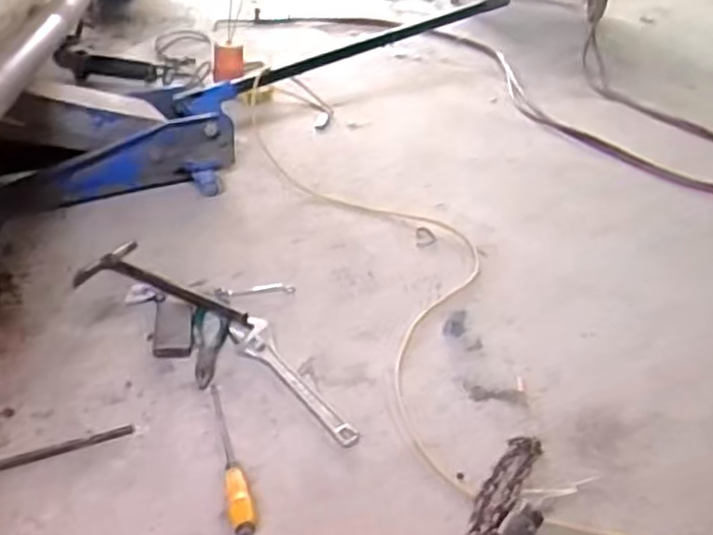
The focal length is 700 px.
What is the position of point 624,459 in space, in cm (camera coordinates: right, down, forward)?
(37.4, 26.7, 98.4)

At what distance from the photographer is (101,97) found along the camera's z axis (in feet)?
4.623

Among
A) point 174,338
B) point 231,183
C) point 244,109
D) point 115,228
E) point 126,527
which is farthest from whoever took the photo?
point 244,109

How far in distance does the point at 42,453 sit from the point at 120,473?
105mm

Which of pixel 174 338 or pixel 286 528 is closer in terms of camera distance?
pixel 286 528

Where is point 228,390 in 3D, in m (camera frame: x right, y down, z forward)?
(-0.191, 0.183, 1.045)

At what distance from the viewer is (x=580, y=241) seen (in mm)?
1378

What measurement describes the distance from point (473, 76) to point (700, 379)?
135.3 centimetres

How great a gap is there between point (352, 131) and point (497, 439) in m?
1.016

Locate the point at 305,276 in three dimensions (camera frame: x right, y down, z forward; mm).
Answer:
(-94, 16, 1285)

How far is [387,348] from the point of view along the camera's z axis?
1.144 metres

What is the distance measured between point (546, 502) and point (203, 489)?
0.443 metres

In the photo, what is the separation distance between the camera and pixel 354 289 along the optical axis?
4.185 ft

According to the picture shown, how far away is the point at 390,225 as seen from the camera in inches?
57.39

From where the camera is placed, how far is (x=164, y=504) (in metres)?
0.887

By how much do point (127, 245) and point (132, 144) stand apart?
0.854ft

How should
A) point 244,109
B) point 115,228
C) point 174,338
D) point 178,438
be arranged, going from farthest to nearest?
1. point 244,109
2. point 115,228
3. point 174,338
4. point 178,438

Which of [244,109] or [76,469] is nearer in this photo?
[76,469]

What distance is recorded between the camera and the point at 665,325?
43.69 inches

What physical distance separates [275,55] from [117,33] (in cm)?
53.6

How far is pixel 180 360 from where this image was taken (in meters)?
1.078

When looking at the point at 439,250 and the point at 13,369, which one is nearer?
the point at 13,369

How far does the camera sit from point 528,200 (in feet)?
5.214
